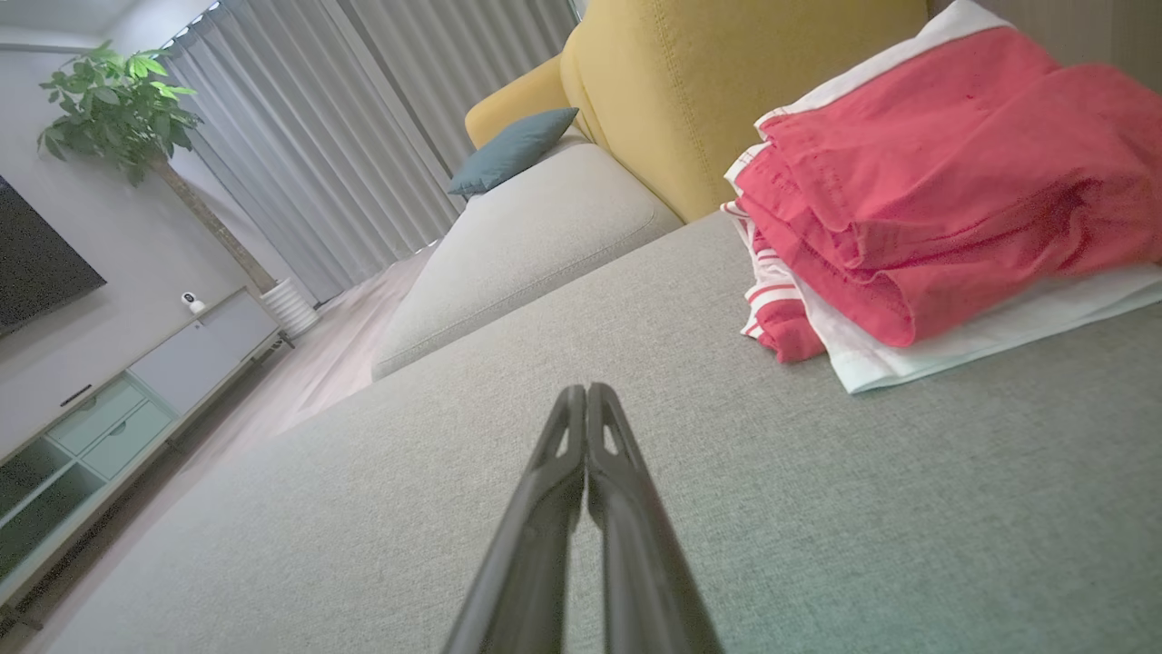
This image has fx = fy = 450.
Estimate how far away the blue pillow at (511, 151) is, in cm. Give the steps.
True size ≈ 53.6 cm
Edges: (459, 194), (566, 108)
Size in the image = sqrt((566 - 459)^2 + (194 - 108)^2) = 137 px
Depth = focal length * true size / size in the image = 450 * 53.6 / 137 = 176.1 cm
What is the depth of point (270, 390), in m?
2.391
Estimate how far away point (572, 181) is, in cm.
97.4
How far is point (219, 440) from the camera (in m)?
2.086
